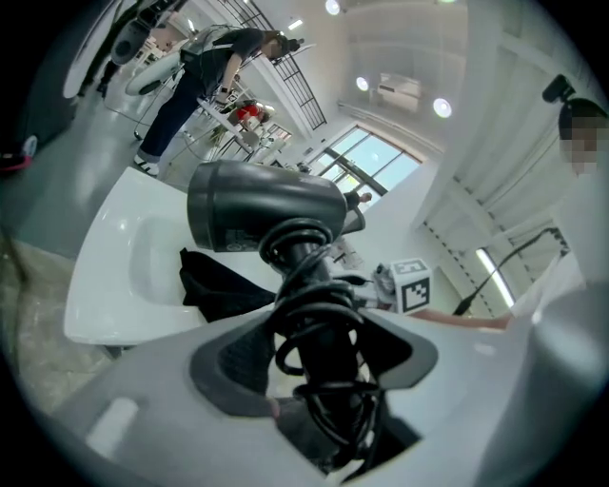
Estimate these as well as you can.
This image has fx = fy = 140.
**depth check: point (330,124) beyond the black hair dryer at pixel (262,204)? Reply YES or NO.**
YES

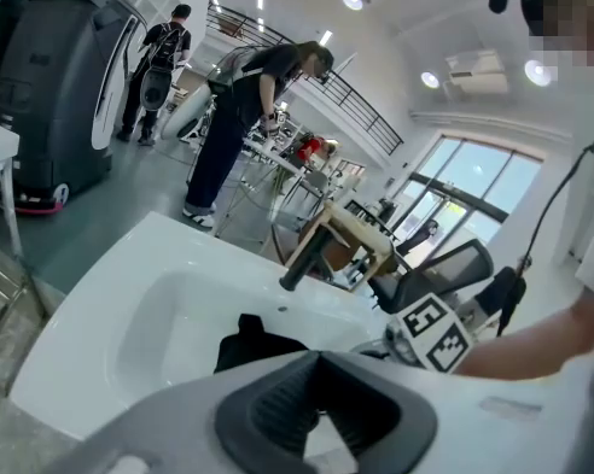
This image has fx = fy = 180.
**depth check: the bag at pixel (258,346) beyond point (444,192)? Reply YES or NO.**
NO

